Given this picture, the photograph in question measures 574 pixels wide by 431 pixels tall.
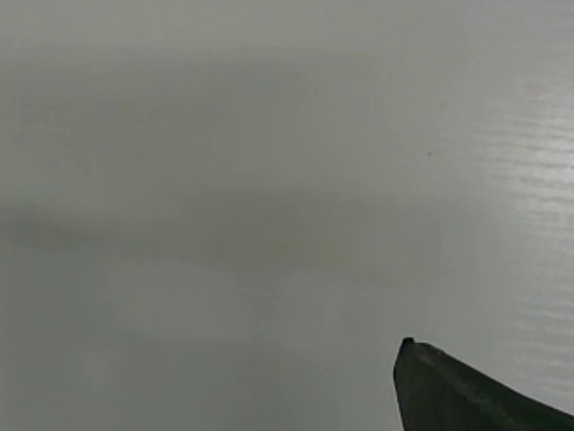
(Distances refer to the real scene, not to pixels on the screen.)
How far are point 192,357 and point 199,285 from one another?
24 millimetres

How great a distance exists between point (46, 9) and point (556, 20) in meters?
0.152

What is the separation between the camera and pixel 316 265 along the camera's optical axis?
8.55 inches

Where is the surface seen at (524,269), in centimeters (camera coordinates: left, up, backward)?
(-6.7, -1.6, -20.7)

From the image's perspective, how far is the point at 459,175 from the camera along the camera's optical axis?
208 millimetres

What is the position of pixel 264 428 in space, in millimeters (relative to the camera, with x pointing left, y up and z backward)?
(7, -69, -224)

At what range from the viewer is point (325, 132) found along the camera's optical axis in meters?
0.214

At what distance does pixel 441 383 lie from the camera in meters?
0.120

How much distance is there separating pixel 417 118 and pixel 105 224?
0.103 meters

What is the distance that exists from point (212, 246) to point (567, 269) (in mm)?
103

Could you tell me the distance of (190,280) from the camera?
0.225 metres

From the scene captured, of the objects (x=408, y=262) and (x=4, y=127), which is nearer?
(x=408, y=262)

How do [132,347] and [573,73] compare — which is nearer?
[573,73]

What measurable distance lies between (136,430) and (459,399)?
0.497 ft

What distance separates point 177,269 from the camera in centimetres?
22.5

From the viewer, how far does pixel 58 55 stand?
8.94 inches

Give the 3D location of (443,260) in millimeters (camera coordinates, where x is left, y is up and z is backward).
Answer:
(-45, -13, -210)

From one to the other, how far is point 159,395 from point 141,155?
0.261ft

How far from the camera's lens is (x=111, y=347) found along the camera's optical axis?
0.232 m

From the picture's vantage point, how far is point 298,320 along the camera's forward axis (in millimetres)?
220

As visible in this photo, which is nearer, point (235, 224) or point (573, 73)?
point (573, 73)
